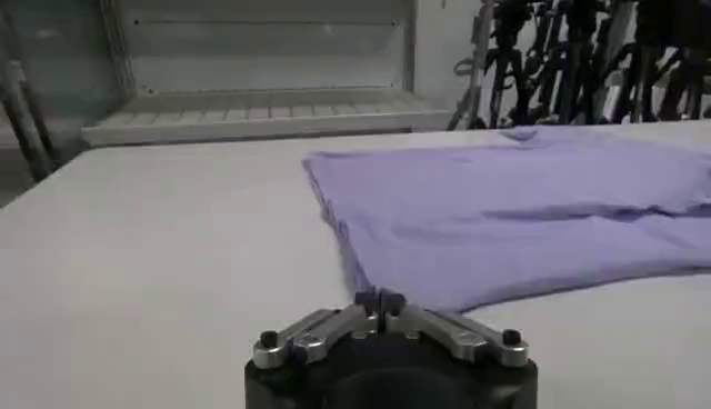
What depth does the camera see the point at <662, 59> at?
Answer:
Somewhere near 141.4 centimeters.
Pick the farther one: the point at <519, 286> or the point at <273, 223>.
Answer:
It's the point at <273, 223>.
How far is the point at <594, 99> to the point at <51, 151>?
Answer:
They're about 164.7 centimeters apart.
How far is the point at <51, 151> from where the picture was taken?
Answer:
75.0 centimeters from the camera.
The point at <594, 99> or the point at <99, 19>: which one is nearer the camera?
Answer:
It's the point at <99, 19>.
